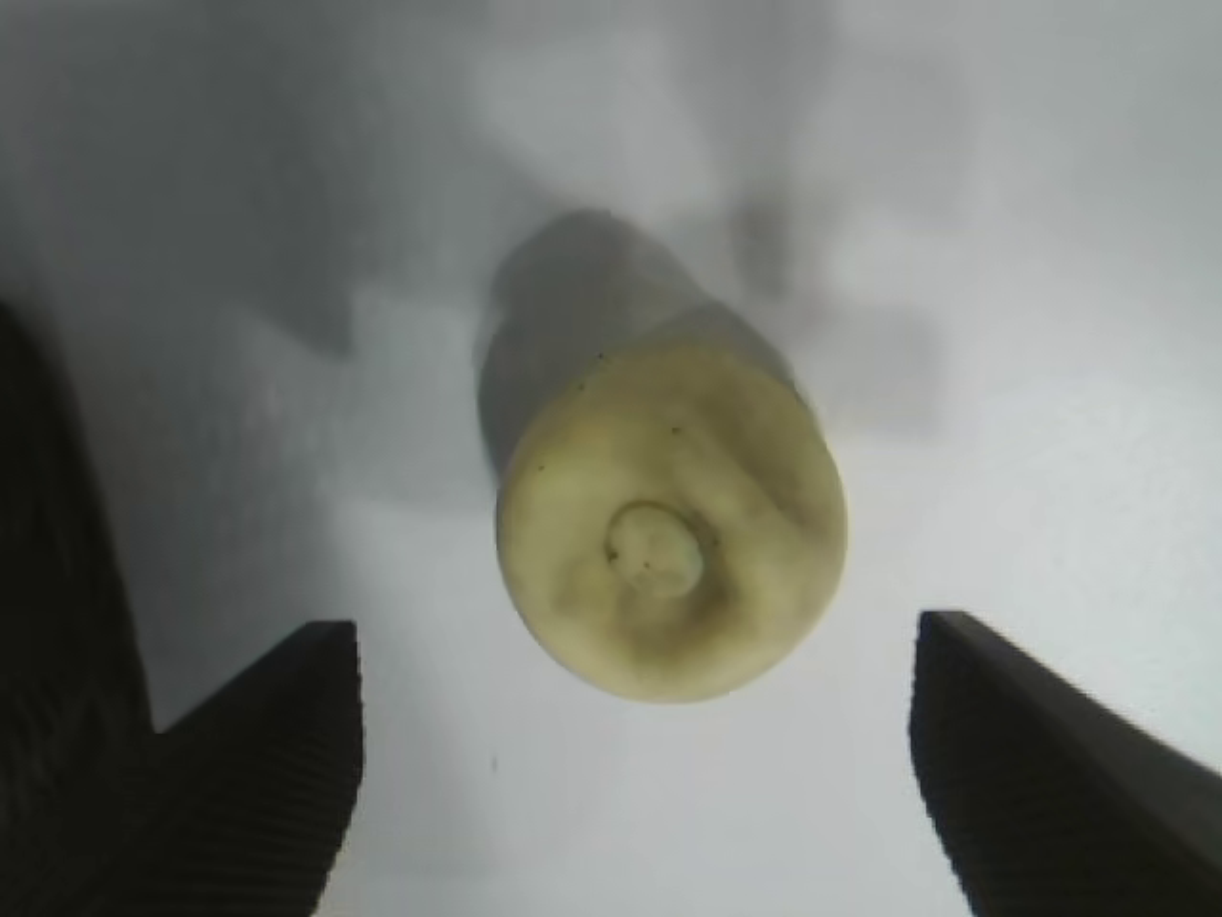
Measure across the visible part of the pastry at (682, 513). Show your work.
True size ≈ 6.1 cm
Endpoints: (546, 650), (800, 396)
Size in the image = √((800 − 546)² + (650 − 396)²) = 359 px
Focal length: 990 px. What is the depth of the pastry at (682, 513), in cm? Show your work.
Depth = focal length × true size / size in the image = 990 × 6.1 / 359 = 16.8 cm
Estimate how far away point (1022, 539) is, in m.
0.180
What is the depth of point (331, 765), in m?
0.121
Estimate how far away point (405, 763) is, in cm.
21.9
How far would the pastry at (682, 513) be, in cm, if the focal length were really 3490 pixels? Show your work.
Depth = focal length × true size / size in the image = 3490 × 6.1 / 359 = 59.3 cm
